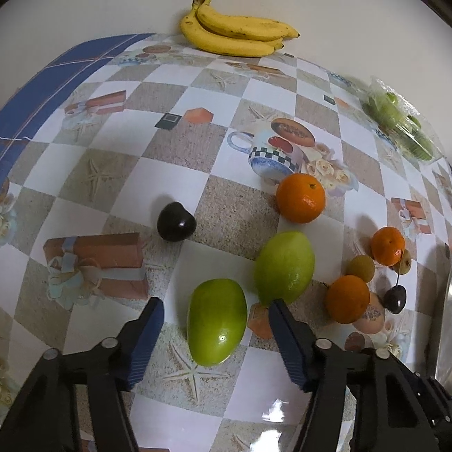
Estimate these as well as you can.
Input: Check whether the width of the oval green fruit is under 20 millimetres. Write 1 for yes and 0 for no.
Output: 0
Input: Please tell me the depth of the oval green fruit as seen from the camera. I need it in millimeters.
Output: 110 millimetres
